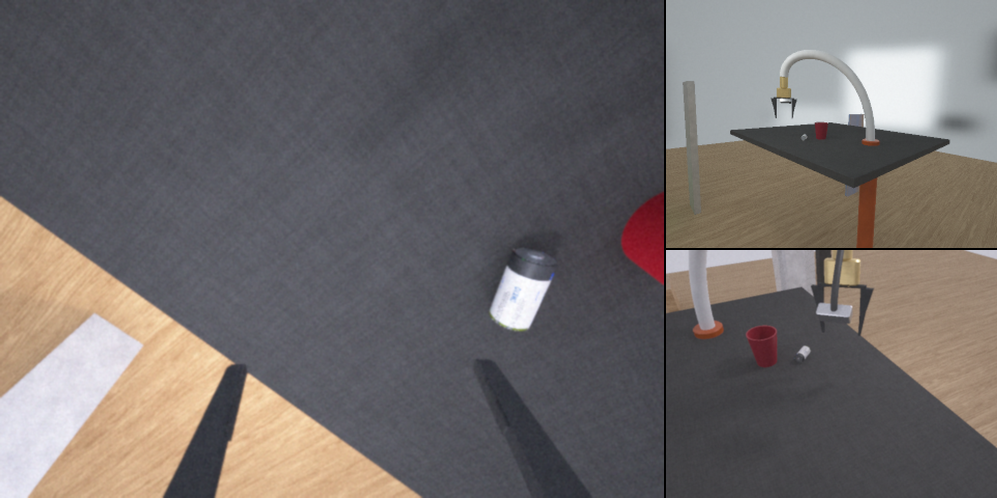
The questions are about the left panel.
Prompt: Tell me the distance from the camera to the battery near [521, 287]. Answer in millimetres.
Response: Around 200 millimeters.

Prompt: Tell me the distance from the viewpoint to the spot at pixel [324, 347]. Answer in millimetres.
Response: Around 254 millimeters.

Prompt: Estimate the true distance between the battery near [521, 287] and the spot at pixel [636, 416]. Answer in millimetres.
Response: Around 218 millimeters.

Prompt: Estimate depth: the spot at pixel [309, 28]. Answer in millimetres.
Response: Around 161 millimeters.

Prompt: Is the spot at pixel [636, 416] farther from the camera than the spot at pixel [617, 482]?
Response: No.

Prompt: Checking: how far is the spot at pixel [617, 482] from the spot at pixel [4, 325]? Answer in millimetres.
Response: Around 2073 millimeters.

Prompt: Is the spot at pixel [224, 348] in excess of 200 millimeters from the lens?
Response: Yes.

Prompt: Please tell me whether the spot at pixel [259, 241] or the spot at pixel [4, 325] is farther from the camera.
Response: The spot at pixel [4, 325].

